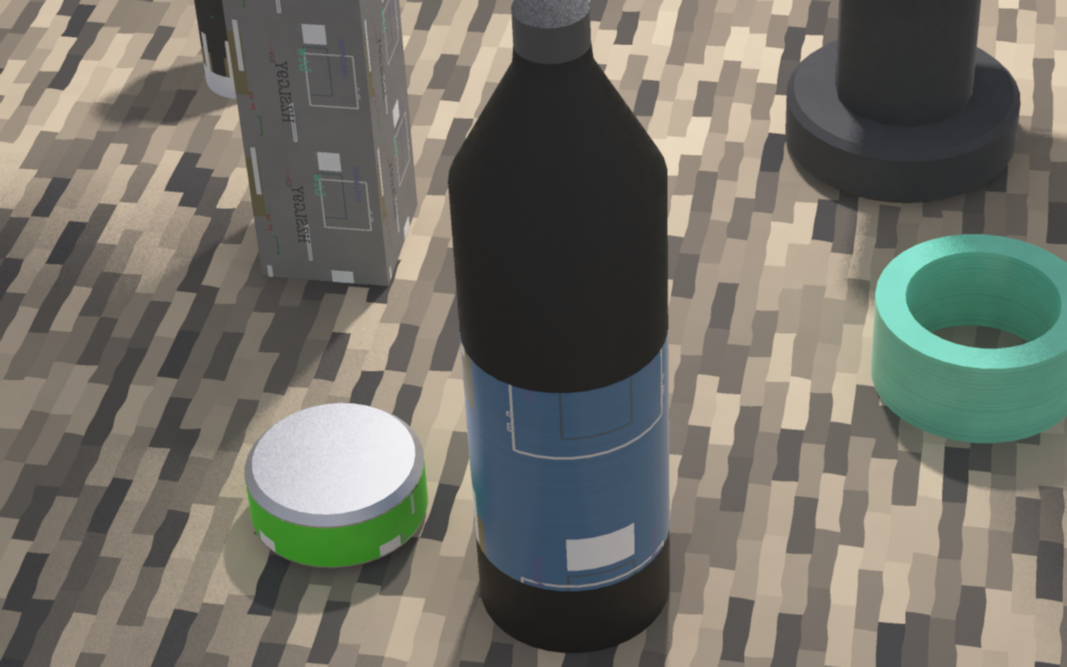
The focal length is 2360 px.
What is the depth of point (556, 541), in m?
1.015
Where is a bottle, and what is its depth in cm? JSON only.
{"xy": [564, 343], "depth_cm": 94.4}
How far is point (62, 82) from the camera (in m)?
1.434
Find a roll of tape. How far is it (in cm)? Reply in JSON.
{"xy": [964, 376], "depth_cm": 113.0}
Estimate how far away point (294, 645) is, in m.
1.070
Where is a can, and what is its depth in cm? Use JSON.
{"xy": [337, 485], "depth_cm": 109.9}
